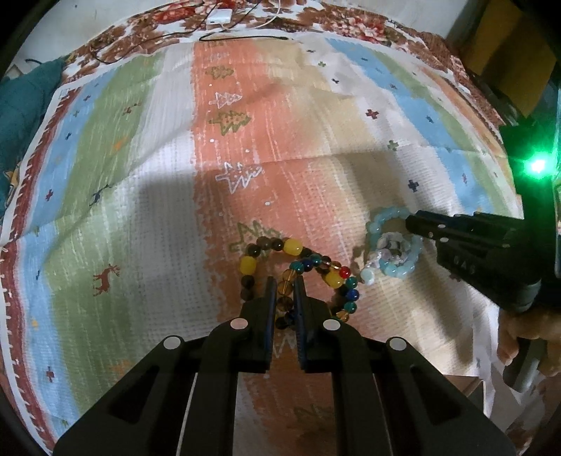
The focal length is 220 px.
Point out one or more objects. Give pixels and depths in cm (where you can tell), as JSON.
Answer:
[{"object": "green light", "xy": [538, 164]}, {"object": "multicoloured bracelet", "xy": [350, 291]}, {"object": "teal cushion", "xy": [25, 102]}, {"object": "yellow-and-brown bracelet", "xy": [270, 245]}, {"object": "white charger", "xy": [219, 15]}, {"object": "striped cloth", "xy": [168, 175], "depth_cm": 17.4}]

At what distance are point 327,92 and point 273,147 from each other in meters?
0.15

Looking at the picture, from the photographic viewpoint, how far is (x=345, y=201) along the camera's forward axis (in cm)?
19.3

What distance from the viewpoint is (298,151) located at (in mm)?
208

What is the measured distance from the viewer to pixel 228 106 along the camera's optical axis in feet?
0.73

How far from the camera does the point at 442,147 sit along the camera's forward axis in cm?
25.4

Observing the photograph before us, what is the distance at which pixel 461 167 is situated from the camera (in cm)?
25.2

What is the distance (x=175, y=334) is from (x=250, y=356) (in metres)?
0.10

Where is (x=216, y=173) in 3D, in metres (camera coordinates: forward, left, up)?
(0.186, 0.062, 0.054)

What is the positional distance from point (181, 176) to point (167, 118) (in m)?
0.10

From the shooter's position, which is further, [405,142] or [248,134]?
[405,142]

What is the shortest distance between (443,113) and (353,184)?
1.206 ft

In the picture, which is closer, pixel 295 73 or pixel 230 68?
pixel 230 68

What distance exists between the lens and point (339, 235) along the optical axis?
180 mm

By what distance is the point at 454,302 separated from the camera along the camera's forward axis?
165mm

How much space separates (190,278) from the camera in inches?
5.86

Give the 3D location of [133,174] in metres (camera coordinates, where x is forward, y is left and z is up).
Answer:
(0.157, 0.138, 0.053)

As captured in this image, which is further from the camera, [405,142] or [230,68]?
[230,68]
